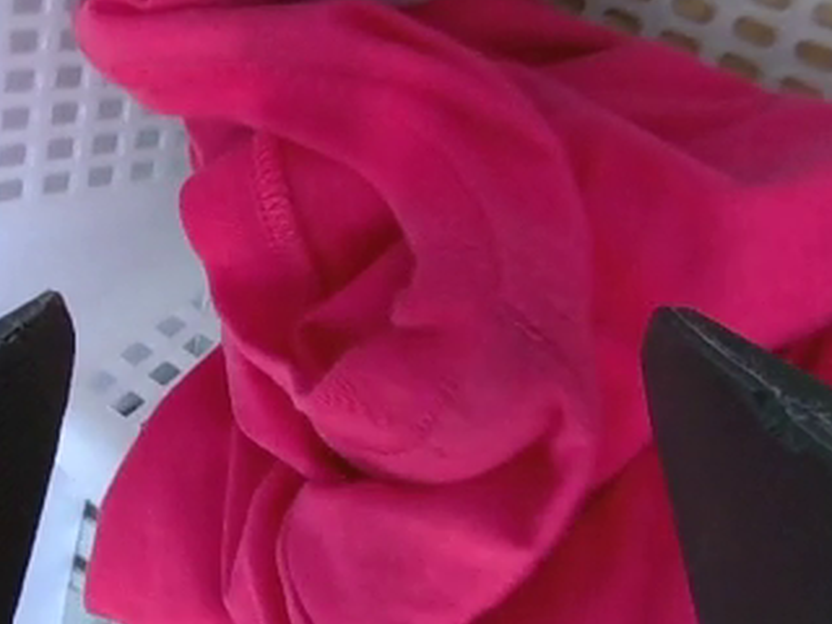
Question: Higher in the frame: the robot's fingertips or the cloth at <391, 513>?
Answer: the robot's fingertips

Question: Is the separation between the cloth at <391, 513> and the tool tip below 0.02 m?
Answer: nope

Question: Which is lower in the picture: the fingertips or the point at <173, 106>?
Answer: the fingertips

